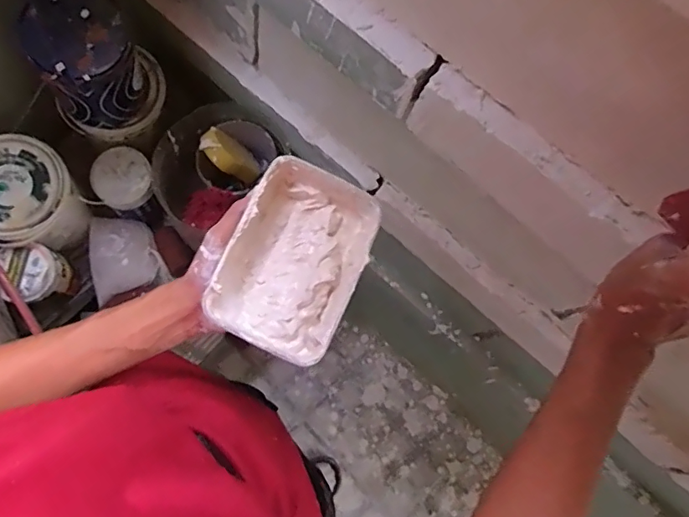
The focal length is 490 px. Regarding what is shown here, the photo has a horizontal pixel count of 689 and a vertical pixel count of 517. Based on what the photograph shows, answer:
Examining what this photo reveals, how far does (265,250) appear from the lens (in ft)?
1.516

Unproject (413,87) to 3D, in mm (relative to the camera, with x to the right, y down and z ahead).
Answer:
(72, -184, 544)

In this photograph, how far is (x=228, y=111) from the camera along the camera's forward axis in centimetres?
85.3

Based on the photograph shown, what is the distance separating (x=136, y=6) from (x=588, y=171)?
0.664 meters

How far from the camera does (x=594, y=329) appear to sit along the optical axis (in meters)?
0.399

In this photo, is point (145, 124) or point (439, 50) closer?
point (439, 50)

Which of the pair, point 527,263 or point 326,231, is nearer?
point 326,231

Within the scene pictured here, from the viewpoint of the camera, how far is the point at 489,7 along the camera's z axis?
1.626ft

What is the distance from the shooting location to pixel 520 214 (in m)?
0.591

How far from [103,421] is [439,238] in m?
0.571

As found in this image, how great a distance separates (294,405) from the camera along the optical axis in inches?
57.33

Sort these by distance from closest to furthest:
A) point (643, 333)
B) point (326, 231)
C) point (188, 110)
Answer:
point (643, 333) → point (326, 231) → point (188, 110)

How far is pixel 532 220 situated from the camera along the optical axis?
23.56 inches

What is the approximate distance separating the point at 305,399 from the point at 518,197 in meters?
1.056

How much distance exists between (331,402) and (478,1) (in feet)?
3.931

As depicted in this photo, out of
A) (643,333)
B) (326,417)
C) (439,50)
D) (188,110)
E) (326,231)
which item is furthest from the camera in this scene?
(326,417)

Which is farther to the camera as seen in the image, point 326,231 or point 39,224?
point 39,224

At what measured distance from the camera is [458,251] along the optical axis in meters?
0.781

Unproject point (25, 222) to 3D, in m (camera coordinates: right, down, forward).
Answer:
(-0.523, -0.059, 0.758)

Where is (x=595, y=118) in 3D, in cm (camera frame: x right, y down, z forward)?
(23.7, -13.4, 50.2)

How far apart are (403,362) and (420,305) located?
53.4 cm

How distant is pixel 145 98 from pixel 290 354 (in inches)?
24.13

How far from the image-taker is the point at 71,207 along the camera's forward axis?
2.721ft
